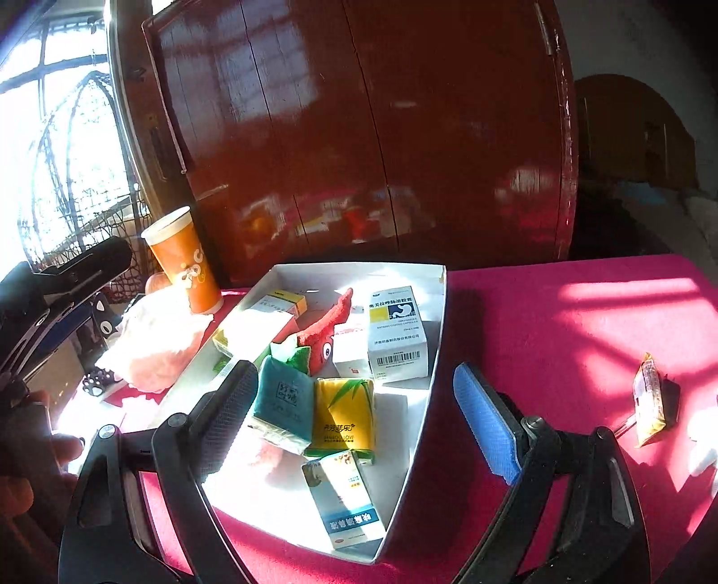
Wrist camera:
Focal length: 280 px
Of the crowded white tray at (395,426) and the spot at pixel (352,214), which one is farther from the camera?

The spot at pixel (352,214) is more distant.

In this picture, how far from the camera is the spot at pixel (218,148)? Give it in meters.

Its depth is about 0.309 m.

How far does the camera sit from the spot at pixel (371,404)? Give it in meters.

The depth is 0.210 m.

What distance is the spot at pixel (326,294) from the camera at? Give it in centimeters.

Roughly 38.2 cm from the viewpoint.

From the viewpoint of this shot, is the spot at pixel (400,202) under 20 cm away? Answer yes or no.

no

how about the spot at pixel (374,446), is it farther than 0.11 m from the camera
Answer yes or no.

yes

